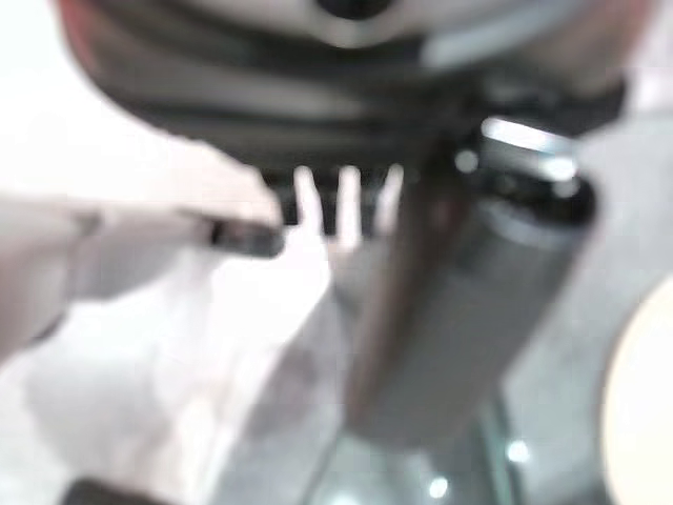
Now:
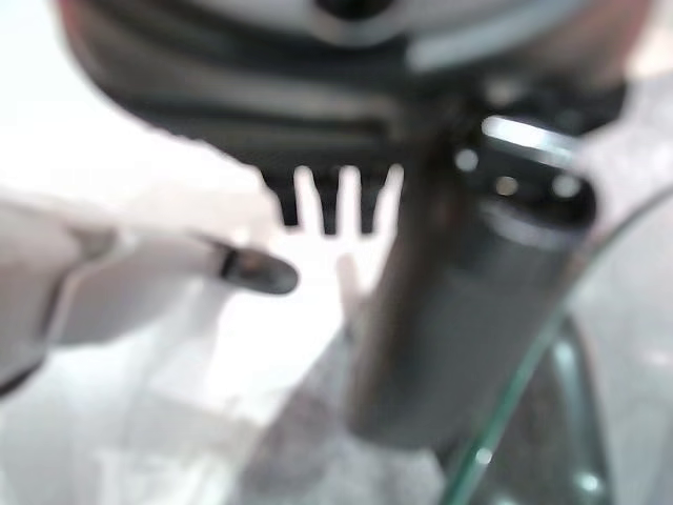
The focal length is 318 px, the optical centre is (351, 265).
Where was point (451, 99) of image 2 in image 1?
on the gripper
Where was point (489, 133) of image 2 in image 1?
on the gripper
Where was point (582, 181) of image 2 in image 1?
on the gripper
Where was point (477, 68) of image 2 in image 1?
on the gripper
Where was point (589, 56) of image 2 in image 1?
on the gripper
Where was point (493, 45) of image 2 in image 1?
on the gripper
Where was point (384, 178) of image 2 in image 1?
on the gripper
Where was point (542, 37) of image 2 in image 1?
on the gripper
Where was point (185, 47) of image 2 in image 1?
on the gripper
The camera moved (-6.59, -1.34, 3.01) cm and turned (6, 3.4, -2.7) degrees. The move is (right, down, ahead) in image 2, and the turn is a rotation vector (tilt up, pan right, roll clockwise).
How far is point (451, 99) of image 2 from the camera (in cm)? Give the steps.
In image 1: it moves with the camera, so can't triangulate
Depth by eye ≈ 4.8 cm
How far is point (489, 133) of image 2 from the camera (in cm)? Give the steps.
In image 1: it moves with the camera, so can't triangulate
Depth by eye ≈ 5.0 cm
